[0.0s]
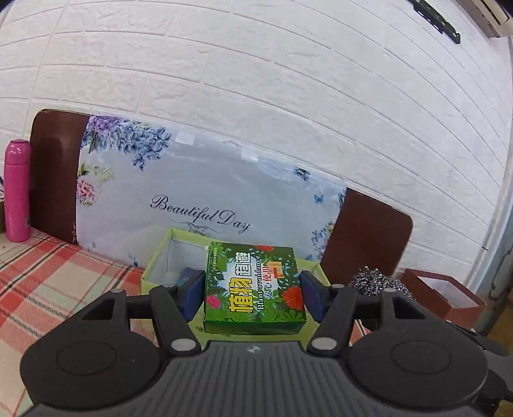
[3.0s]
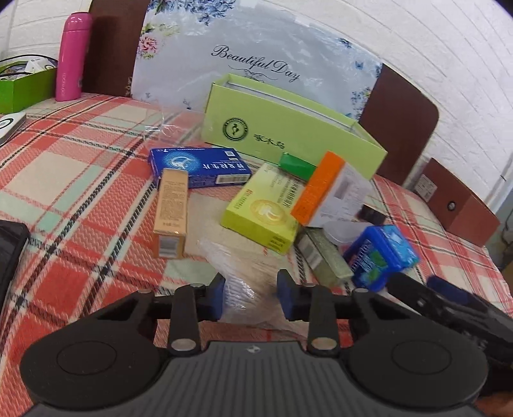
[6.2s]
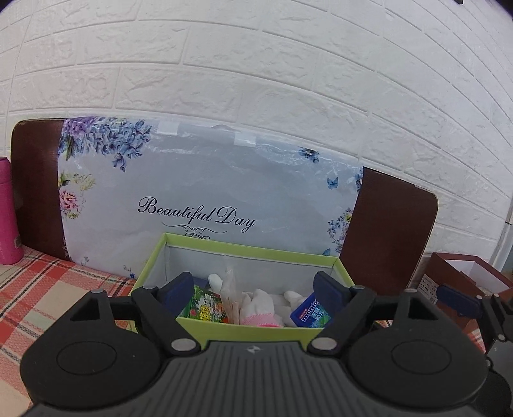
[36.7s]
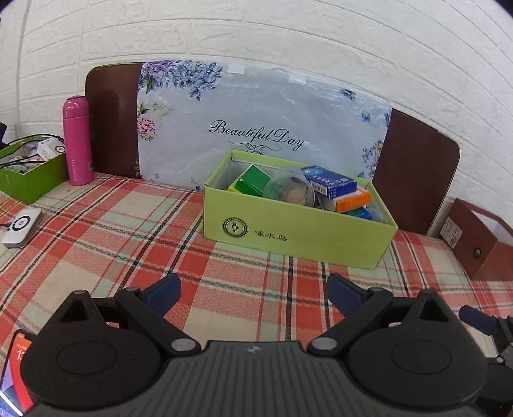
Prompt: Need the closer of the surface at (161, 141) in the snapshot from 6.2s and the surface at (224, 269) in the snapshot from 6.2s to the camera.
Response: surface at (161, 141) in the snapshot from 6.2s

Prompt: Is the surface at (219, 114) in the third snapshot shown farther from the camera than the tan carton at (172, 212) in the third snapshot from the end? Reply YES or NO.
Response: YES

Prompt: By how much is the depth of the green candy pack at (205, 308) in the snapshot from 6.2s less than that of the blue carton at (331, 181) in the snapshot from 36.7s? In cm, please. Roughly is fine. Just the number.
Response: 5

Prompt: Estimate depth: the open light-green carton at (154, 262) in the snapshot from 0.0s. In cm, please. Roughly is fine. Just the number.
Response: 29

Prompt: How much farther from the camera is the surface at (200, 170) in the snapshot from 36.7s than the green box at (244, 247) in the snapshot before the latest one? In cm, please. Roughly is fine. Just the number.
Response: 11

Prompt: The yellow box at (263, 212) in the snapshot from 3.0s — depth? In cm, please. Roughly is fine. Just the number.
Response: 22

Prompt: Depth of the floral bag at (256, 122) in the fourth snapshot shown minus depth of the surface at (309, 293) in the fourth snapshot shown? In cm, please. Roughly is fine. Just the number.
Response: 11

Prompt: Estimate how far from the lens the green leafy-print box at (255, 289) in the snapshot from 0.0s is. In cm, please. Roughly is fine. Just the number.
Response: 13

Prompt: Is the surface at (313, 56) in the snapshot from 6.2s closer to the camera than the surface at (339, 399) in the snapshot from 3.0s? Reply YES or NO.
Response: NO

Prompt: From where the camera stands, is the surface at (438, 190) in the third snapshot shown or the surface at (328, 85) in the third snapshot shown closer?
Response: surface at (328, 85) in the third snapshot shown

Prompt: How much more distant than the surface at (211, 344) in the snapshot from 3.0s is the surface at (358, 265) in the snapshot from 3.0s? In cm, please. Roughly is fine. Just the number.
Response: 15

